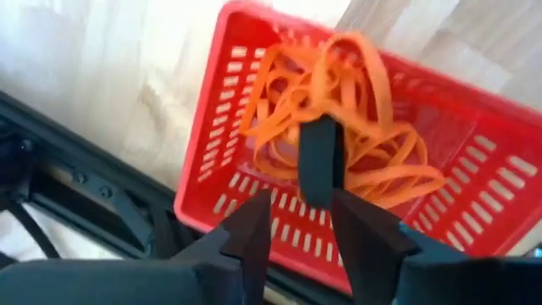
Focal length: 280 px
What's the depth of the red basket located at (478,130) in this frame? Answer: I'd estimate 5.9 inches.
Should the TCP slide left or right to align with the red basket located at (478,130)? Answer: For the red basket located at (478,130), it's right.
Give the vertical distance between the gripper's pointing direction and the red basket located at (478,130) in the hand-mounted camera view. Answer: Estimate: 0.7 inches up.
